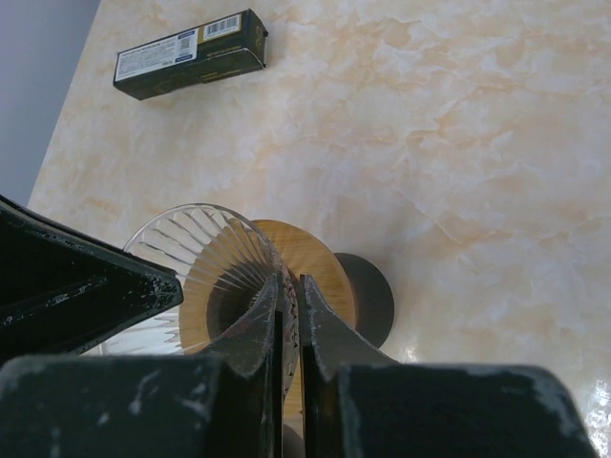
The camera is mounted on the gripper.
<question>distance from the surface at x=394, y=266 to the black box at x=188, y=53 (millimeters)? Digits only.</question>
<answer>286</answer>
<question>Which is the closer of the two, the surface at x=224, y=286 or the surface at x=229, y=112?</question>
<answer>surface at x=224, y=286</answer>
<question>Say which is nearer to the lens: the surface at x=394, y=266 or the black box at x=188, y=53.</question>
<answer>surface at x=394, y=266</answer>
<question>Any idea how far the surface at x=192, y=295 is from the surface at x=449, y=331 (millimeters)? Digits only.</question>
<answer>185</answer>
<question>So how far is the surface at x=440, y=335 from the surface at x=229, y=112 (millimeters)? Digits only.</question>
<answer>285</answer>
